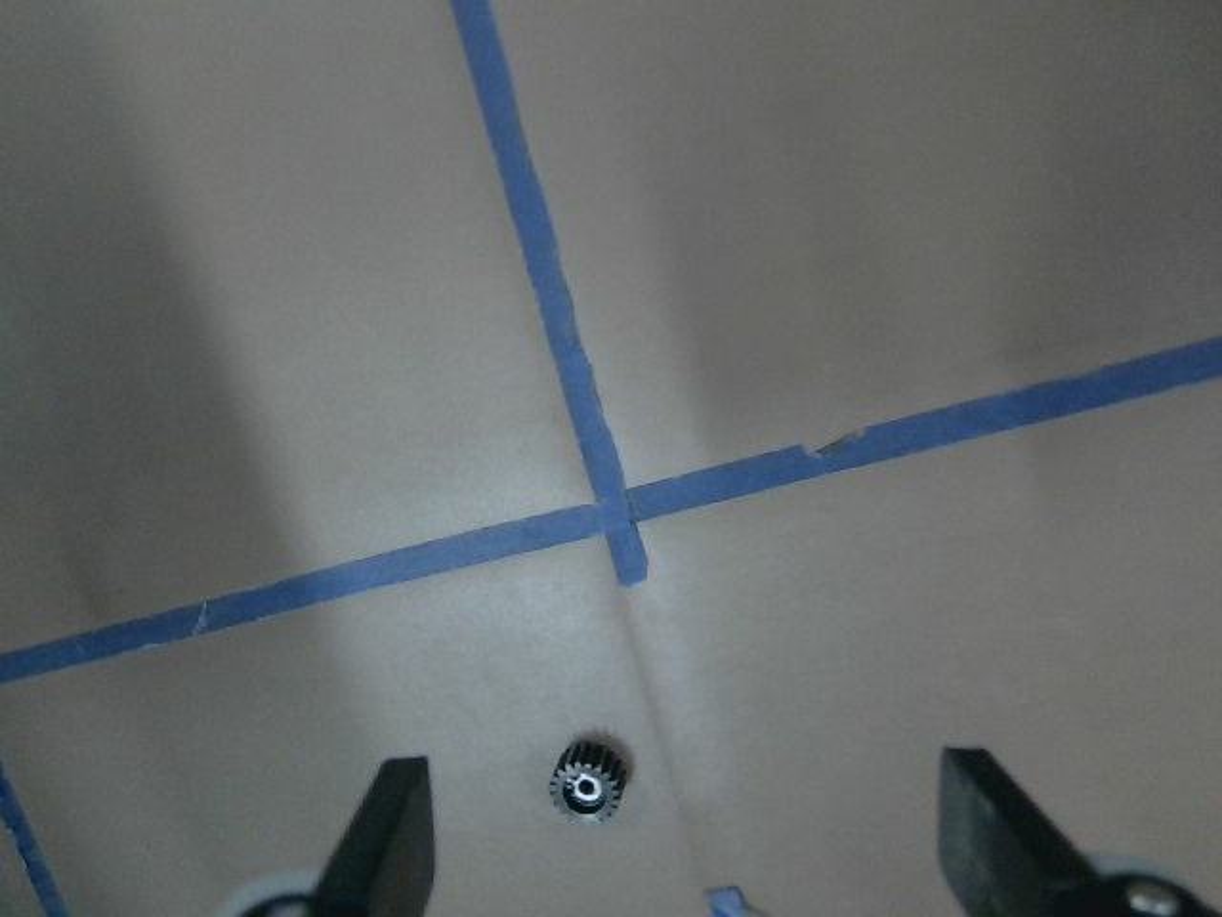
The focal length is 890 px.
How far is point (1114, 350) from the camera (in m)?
0.222
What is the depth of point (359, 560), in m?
0.268
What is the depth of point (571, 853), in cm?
27.8
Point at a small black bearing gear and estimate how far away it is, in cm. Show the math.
Location: (592, 774)
Opposite edges: (575, 819), (600, 743)
Span in the image = sqrt((600 - 575)^2 + (819 - 743)^2) = 80 px
Real span ≈ 2.5 cm
Depth = focal length * real span / span in the image = 890 * 2.5 / 80 = 27.8 cm
